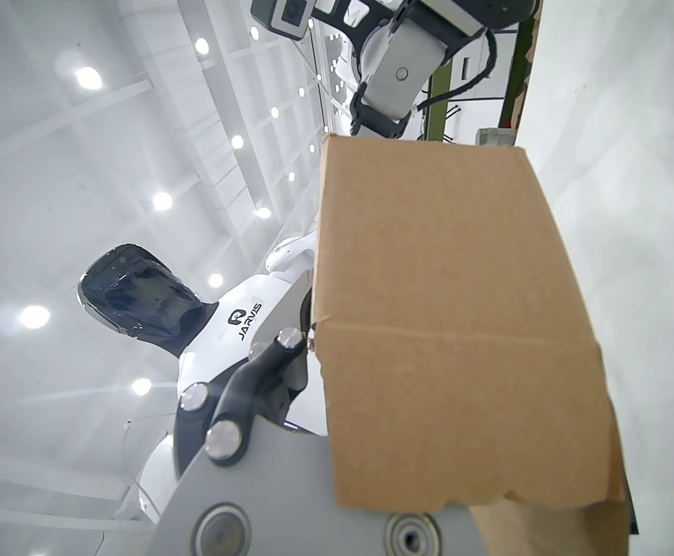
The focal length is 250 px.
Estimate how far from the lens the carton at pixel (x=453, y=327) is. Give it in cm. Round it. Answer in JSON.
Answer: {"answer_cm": 6}
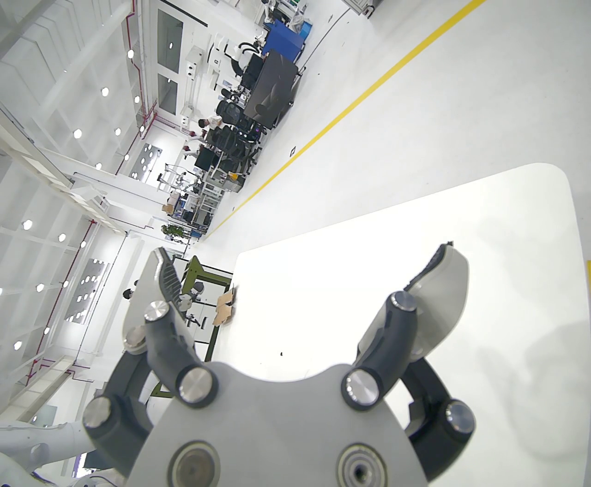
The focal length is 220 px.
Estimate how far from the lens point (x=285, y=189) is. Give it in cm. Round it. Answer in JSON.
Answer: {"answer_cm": 242}
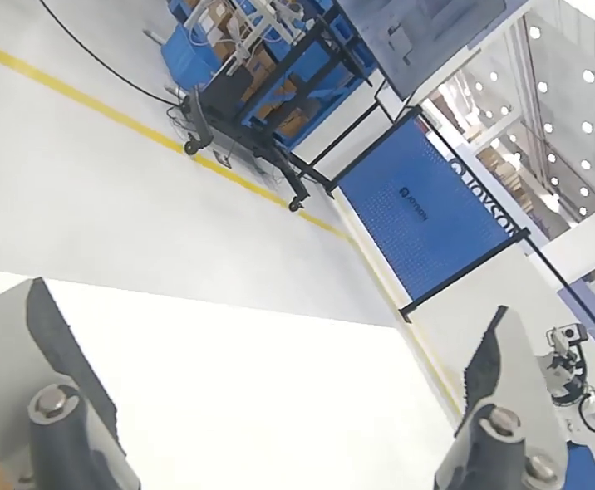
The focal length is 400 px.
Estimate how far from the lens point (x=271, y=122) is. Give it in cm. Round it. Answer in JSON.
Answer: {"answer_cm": 293}
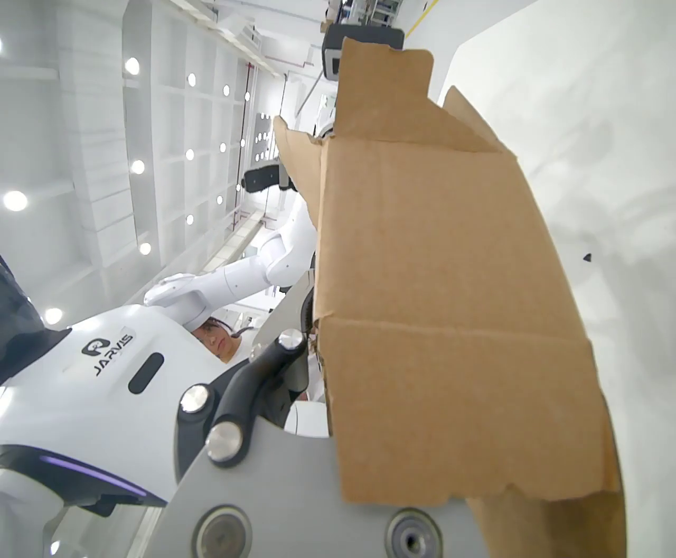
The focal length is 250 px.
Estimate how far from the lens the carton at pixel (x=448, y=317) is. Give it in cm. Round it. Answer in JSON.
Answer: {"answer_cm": 6}
